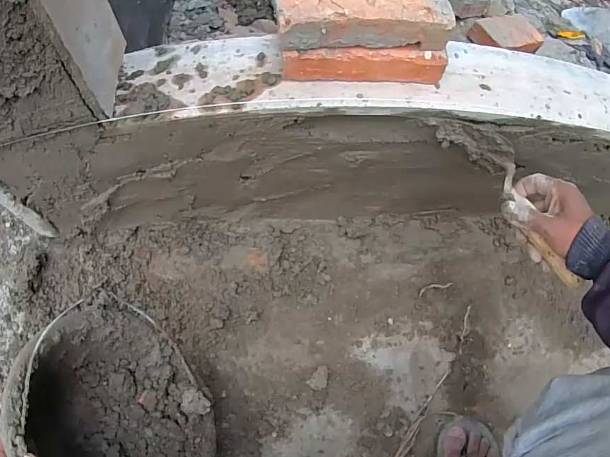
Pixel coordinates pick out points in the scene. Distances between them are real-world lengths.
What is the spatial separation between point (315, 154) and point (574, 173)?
37.1 centimetres

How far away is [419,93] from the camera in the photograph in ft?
1.370

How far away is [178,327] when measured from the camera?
600 mm

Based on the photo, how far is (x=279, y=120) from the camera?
425 millimetres

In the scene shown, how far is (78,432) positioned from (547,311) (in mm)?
752

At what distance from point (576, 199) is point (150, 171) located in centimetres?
45.7

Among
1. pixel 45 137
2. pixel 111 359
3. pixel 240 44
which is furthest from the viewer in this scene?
pixel 111 359

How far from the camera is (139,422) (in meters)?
0.453

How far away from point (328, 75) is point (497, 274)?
0.451m

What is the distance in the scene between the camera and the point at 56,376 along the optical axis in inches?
17.68

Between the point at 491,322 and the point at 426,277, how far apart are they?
13.4 cm

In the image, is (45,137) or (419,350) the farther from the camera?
(419,350)

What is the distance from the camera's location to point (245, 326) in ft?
1.980

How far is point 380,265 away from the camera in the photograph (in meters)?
0.647

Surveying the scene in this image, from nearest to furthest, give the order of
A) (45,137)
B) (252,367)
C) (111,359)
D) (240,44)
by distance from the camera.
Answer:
(45,137)
(240,44)
(111,359)
(252,367)

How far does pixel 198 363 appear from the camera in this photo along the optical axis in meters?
0.559

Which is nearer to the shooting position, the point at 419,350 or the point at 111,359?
the point at 111,359

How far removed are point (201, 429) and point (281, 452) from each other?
137 mm

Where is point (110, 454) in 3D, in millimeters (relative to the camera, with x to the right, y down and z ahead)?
(-238, 261, 430)

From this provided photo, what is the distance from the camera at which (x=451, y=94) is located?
421 mm

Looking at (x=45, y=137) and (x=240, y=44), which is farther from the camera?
(x=240, y=44)

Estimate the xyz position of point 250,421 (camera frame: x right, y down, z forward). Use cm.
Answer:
(-7.5, 25.5, 53.4)

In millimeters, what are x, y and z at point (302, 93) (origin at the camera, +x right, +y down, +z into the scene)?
(-3, -133, 409)
